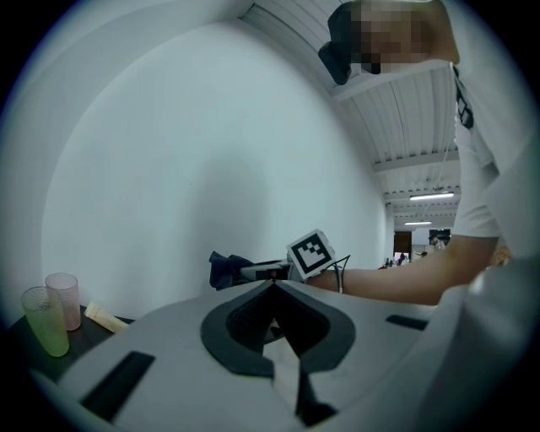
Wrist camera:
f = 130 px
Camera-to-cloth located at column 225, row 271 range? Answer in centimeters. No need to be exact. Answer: 27 centimeters
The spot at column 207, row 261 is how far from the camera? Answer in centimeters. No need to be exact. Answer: 33 centimeters
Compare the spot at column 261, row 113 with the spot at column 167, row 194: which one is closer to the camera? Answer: The spot at column 167, row 194
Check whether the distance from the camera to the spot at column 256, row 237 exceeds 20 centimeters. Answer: Yes
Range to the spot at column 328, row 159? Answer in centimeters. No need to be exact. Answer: 80 centimeters
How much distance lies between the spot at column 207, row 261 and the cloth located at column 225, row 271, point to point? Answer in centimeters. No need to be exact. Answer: 10 centimeters
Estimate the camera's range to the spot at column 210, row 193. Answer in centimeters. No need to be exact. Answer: 34 centimeters
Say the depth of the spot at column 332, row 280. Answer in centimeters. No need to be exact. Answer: 21 centimeters
